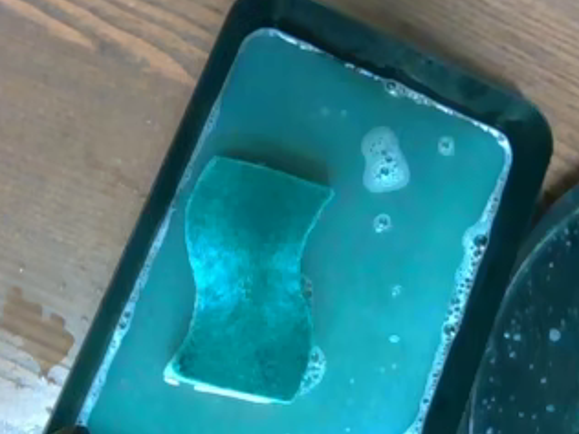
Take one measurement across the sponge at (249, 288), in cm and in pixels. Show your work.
Physical span ~ 11.5 cm
Edges: (238, 393), (262, 167)
Span in pixels = sqrt((262 - 238)**2 + (393 - 167)**2) = 227 px
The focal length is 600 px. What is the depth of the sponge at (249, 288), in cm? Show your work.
Depth = focal length * physical span / span in pixels = 600 * 11.5 / 227 = 30.4 cm
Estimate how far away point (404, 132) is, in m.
0.345
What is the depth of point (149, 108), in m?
0.329
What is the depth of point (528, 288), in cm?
35.3
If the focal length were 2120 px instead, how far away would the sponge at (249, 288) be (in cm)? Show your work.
Depth = focal length * physical span / span in pixels = 2120 * 11.5 / 227 = 107.4 cm
